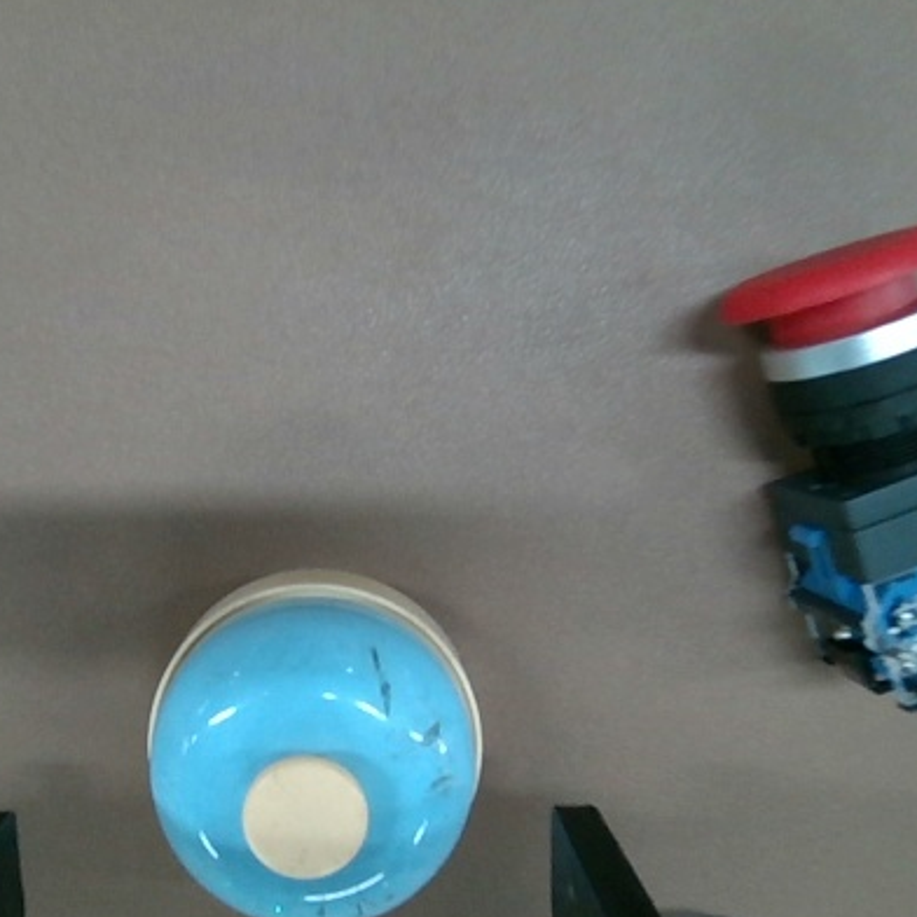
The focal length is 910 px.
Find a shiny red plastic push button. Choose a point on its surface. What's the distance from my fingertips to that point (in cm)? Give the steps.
Where the fingertips would meet: at (284, 826), depth ≈ 16.4 cm
Shiny red plastic push button: at (840, 293), depth ≈ 14.2 cm
Ahead = object depth - fingertip depth = 14.2 - 16.4 = -2.2 cm
Right of the fingertips ≈ 8.9 cm
Down from the fingertips ≈ -9.2 cm
Distance = sqrt(ahead^2 + right^2 + down^2) = sqrt((-2.2)^2 + 8.9^2 + (-9.2)^2) = 13.0 cm
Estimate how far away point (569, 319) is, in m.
0.174
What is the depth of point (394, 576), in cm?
18.0
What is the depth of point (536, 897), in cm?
18.6
